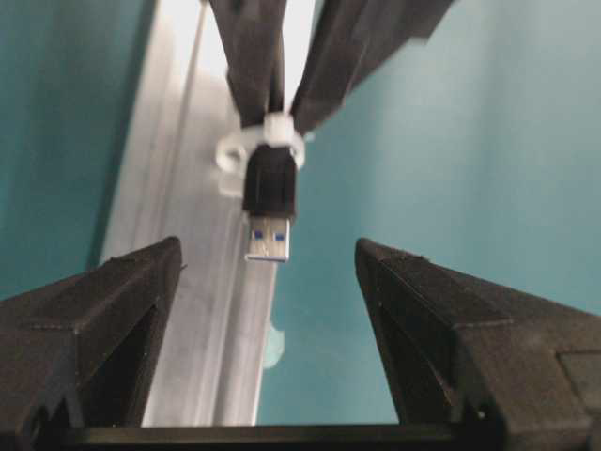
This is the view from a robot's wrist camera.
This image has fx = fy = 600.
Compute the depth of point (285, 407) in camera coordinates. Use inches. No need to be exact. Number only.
9
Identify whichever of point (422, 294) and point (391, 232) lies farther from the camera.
point (391, 232)
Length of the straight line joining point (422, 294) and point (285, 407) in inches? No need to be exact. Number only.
5
